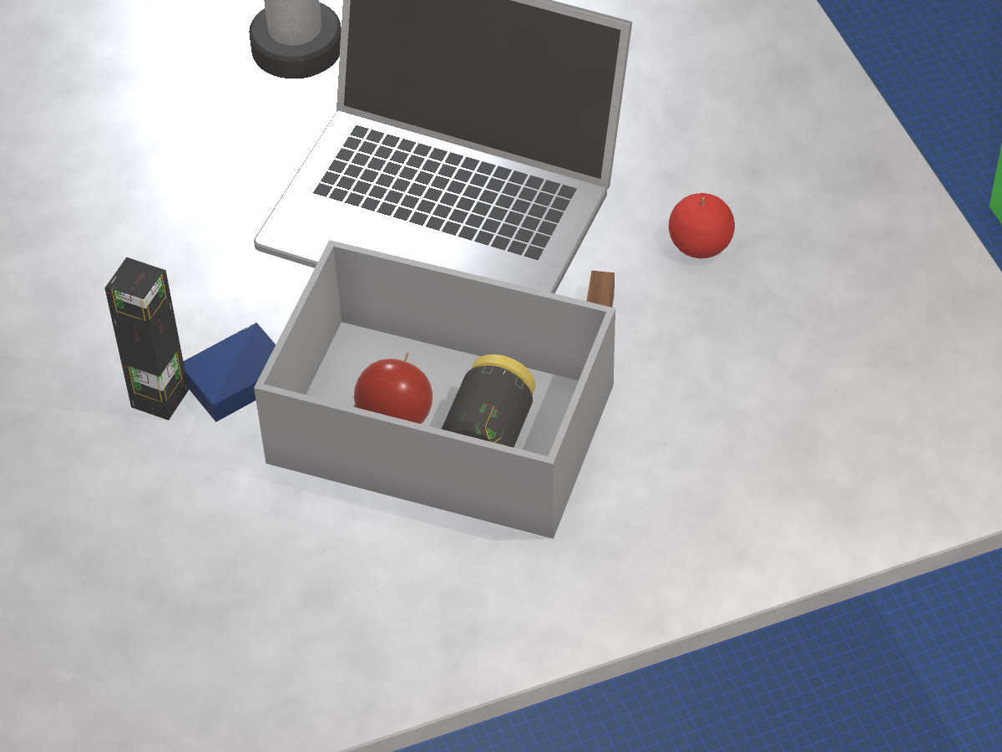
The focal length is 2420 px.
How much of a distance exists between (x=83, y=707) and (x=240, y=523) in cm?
24.5

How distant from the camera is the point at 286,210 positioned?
2606mm

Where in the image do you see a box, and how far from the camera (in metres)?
[229, 371], 2.446 metres

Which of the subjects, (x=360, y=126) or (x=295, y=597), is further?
(x=360, y=126)

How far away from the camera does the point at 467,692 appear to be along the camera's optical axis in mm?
2235

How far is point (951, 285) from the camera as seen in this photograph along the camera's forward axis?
2536 millimetres

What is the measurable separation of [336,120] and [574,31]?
31.5 cm

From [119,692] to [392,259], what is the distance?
507mm

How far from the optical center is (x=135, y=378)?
240.9 centimetres

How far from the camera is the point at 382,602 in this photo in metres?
2.299

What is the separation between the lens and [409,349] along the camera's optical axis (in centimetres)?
249.1

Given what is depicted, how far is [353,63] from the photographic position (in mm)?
2659

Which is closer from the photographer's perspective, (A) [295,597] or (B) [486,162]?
(A) [295,597]

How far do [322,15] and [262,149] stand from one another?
0.192 meters

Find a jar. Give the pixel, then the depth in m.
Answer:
(493, 400), 2.356 m

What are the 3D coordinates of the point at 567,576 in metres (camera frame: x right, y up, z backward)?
(0.063, -0.192, -2.313)

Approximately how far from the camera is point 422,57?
2620 millimetres

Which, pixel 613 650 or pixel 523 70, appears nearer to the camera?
pixel 613 650

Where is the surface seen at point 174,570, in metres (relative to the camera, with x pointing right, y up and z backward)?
(-0.314, -0.187, -2.327)
